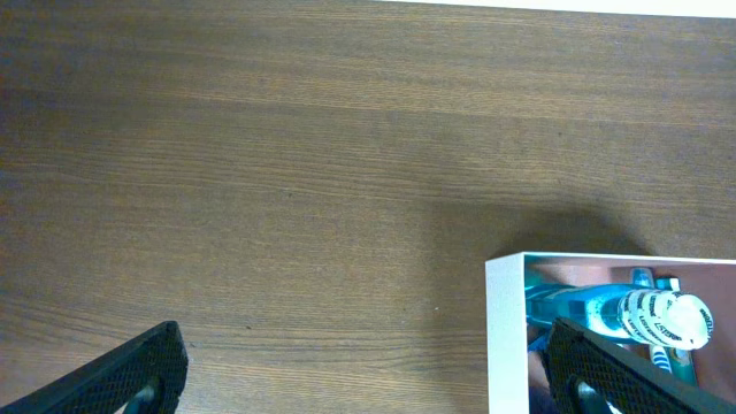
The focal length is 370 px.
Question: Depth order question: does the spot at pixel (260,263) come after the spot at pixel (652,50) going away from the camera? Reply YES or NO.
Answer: NO.

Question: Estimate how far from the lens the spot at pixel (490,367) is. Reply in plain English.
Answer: 0.353 meters.

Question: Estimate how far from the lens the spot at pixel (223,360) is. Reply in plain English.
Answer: Roughly 0.365 meters.

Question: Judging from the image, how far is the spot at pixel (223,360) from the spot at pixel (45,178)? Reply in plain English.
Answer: I'd say 0.286 meters.

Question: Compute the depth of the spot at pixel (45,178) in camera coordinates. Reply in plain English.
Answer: Around 0.410 meters.

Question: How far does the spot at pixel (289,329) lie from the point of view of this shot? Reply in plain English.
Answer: I'd estimate 0.372 meters.

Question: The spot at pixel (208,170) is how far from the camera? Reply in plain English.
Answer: Somewhere near 0.411 meters.

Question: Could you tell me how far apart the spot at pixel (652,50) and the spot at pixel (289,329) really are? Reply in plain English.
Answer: 0.532 meters or so.

